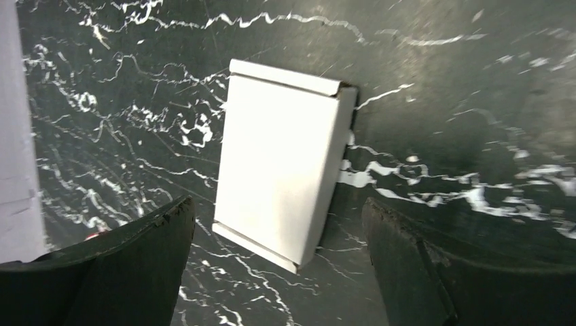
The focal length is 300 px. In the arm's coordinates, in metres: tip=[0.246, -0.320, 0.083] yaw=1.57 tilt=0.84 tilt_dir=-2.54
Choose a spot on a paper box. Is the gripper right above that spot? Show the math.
Paper box: pixel (282, 163)
Going straight down, the gripper lands at: (312, 183)
Error right in the picture ~ -0.021 m
Error up in the picture ~ 0.010 m
Picture right, in the arm's axes = (cos(yaw), sin(yaw)) = (cos(1.57), sin(1.57)) = (0.001, 1.000)
Picture up, in the arm's axes = (-sin(yaw), cos(yaw)) = (-1.000, 0.001)
Move = error right * picture right + error up * picture up = -0.021 * (0.001, 1.000) + 0.010 * (-1.000, 0.001) = (-0.010, -0.021) m
Target = tip + move = (0.246, -0.320) + (-0.010, -0.021) = (0.236, -0.341) m
Length of the move = sqrt((-0.010)**2 + (-0.021)**2) = 0.023 m
Lined up (within 0.02 m)? 0.023 >= 0.02, so no
